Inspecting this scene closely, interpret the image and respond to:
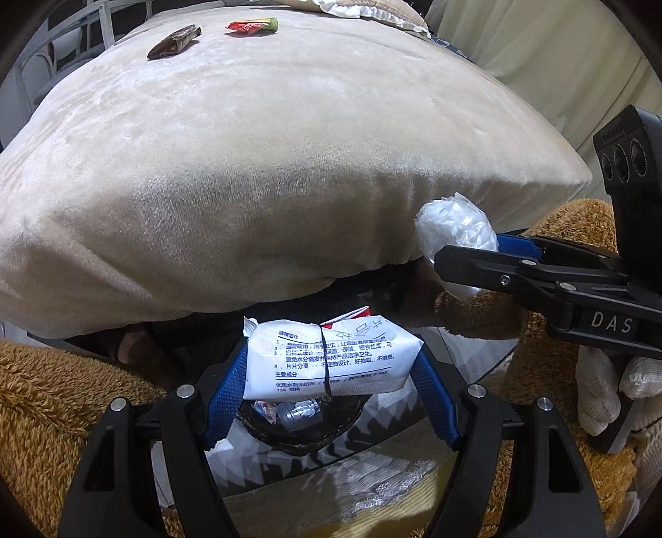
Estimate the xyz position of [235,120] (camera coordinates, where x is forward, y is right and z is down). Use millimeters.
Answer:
(126, -59, -95)

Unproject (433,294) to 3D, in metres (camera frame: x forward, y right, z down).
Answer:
(0.487, 0.203, 0.037)

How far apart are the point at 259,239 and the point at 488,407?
0.150 metres

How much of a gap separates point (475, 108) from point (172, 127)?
35.4 centimetres

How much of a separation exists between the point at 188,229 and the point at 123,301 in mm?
84

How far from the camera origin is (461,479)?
41 millimetres

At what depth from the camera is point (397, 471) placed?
0.836 ft

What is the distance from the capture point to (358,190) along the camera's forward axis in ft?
0.539

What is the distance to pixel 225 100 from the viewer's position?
0.130 meters

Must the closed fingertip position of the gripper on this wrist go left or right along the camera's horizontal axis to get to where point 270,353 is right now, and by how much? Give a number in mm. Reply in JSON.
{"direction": "left", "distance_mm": 24}

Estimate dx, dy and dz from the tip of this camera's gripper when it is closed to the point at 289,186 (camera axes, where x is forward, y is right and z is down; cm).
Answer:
(1.0, -2.4, -8.7)

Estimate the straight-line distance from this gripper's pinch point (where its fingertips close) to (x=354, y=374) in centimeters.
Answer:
3.4

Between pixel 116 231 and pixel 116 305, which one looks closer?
pixel 116 231

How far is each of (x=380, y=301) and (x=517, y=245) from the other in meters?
0.505

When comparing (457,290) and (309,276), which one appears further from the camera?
(309,276)

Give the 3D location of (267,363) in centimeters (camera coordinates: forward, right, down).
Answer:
(9.5, -2.5, 3.4)

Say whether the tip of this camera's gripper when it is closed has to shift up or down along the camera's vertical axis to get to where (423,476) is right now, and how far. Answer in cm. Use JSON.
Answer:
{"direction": "down", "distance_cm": 19.9}

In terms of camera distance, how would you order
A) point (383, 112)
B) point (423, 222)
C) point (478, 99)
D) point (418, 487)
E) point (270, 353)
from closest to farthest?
point (270, 353), point (423, 222), point (383, 112), point (418, 487), point (478, 99)

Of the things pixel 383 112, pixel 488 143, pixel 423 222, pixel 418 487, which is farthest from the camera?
pixel 488 143

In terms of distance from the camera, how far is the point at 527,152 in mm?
267

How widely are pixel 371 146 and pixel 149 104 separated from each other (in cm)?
16.6

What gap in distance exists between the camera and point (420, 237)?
0.132 m

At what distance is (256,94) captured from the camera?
0.458 feet

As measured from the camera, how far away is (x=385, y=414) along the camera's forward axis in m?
0.507

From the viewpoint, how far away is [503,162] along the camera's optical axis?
0.230m

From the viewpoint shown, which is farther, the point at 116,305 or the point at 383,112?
the point at 383,112

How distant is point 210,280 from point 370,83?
22.7 cm
